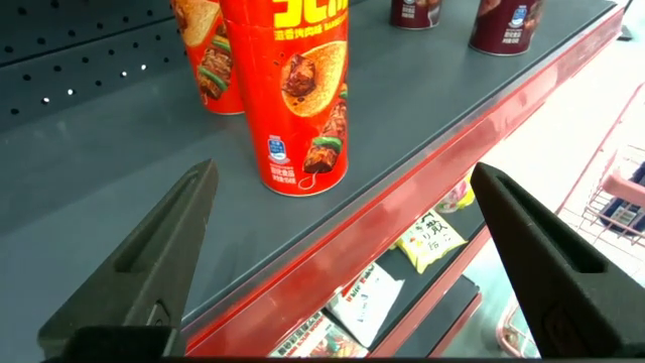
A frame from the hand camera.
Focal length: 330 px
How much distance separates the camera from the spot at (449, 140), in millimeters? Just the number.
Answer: 272
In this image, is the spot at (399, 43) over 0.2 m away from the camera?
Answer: Yes.
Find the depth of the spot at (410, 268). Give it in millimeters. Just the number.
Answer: 655
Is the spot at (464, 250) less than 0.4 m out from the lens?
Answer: No.
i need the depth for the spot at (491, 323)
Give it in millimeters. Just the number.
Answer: 1071
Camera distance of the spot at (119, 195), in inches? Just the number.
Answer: 9.6
